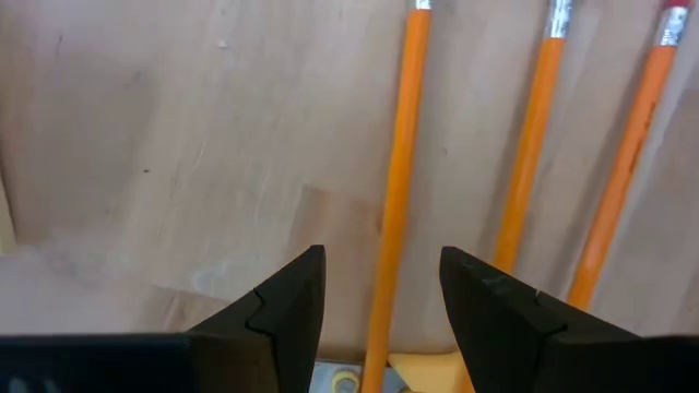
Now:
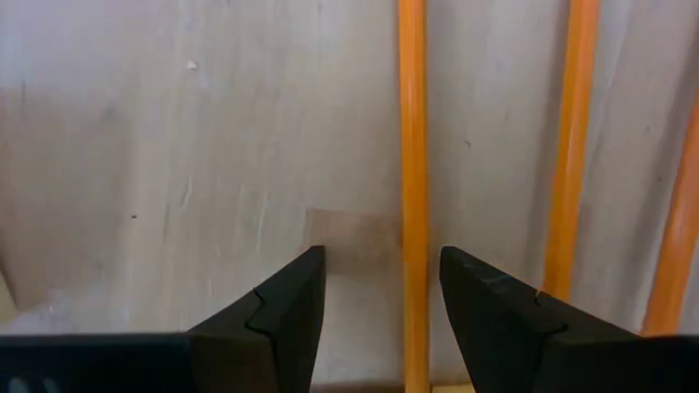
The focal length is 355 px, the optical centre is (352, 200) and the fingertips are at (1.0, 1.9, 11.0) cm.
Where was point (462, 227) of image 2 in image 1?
[431, 219]
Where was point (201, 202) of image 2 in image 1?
[210, 167]
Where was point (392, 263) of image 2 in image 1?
[369, 244]
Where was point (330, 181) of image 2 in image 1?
[327, 165]
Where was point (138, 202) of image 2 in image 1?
[151, 159]
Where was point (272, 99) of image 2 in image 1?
[287, 87]
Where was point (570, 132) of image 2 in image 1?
[526, 154]
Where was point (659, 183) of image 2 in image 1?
[586, 204]
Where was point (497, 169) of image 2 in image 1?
[465, 175]
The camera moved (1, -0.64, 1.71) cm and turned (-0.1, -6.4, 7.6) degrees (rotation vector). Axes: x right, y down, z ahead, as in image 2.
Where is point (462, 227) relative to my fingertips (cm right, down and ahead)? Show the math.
In image 1: (431, 219)
Lens distortion: small
With the camera's turn undone = (431, 219) rotated by (0.1, 6.4, -7.6) degrees = (476, 205)
Disparity in y = 205 - 227 = -22 px
Pixels from centre = 205 - 200 = 5 px
Depth = (focal length * move down - pixels from centre * move ahead) / disparity = (355 * (-0.64) - 5 * 1.71) / (-22) = (-227.2 - 8.55) / (-22) = -235.75 / (-22) = 10.7 cm
Right of the camera = (x - centre x) * depth / focal length = (462 - 352) * 10.7 / 355 = 3.3 cm
Down from the camera = (y - centre y) * depth / focal length = (227 - 200) * 10.7 / 355 = 0.8 cm
From the fingertips = (right, down, depth) - fingertips = (3.3, 0.8, 10.7) - (1.0, 1.9, 11.0) = (2.3, -1.1, -0.3) cm
Between the fingers? maybe
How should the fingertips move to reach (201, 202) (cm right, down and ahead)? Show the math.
In image 1: (210, 167)
Lens distortion: small
With the camera's turn undone = (210, 167) rotated by (0.1, 6.4, -7.6) degrees = (251, 183)
Disparity in x = 251 - 201 = 50 px
Pixels from centre = 251 - 352 = -101 px
Depth = (focal length * move right - pixels from centre * move ahead) / disparity = (355 * 1 - (-101) * 1.71) / 50 = (355 - (-172.71)) / 50 = 527.71 / 50 = 10.6 cm
Right of the camera = (x - centre x) * depth / focal length = (201 - 352) * 10.6 / 355 = -4.5 cm
Down from the camera = (y - centre y) * depth / focal length = (202 - 200) * 10.6 / 355 = 0.1 cm
From the fingertips = (right, down, depth) - fingertips = (-4.5, 0.1, 10.6) - (1.0, 1.9, 11.0) = (-5.5, -1.8, -0.4) cm
Between the fingers? no
